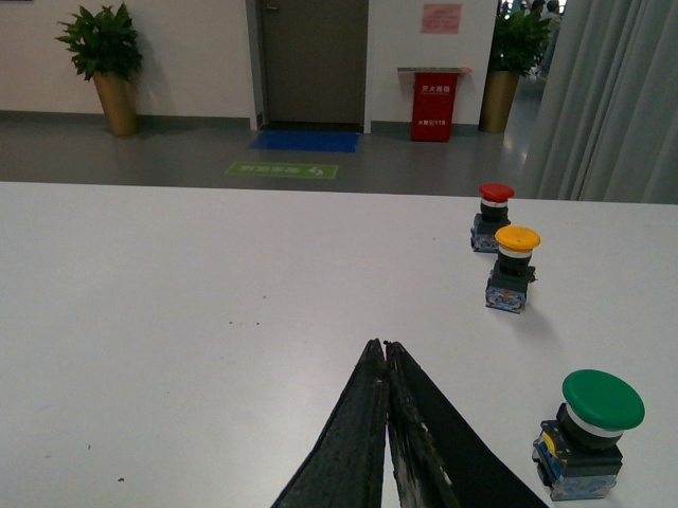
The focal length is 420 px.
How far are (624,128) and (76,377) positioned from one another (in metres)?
1.315

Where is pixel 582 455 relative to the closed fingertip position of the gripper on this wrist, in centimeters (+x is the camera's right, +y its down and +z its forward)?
(12.0, 8.1, 12.0)

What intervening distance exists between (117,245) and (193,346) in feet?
0.750

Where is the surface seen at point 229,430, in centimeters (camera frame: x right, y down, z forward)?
(-7.5, 11.6, 28.3)

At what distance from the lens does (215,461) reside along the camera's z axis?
26.4cm

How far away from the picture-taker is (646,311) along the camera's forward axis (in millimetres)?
399

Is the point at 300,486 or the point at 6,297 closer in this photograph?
the point at 300,486

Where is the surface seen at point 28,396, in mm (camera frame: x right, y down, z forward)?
(-230, 101, 307)

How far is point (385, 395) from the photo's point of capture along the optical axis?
79 mm

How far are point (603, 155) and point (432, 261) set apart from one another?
3.303 ft

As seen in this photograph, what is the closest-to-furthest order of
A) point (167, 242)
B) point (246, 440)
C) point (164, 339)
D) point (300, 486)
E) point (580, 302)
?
point (300, 486), point (246, 440), point (164, 339), point (580, 302), point (167, 242)

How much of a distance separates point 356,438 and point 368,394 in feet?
0.039

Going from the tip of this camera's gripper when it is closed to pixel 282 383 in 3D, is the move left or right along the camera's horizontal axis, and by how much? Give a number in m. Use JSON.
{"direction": "left", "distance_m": 0.052}

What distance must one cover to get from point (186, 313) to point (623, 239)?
0.517 meters

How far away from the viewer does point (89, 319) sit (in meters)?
0.384

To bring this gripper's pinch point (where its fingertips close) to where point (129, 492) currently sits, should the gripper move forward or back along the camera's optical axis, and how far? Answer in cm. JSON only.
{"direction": "forward", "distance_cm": 14.7}

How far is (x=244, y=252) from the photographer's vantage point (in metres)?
0.490

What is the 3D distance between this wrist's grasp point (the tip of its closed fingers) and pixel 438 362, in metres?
0.258

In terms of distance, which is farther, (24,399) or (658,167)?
(658,167)

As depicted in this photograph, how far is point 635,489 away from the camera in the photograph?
0.821 ft

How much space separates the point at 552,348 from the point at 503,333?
4.0cm

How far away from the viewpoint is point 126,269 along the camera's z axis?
45.8 cm

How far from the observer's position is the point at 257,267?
0.462 m

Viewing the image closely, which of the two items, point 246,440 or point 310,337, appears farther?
point 310,337

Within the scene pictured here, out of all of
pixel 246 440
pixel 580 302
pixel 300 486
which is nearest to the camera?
pixel 300 486

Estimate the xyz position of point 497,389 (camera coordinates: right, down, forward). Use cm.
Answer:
(11.8, 9.9, 31.6)

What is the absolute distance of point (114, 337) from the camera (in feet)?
1.191
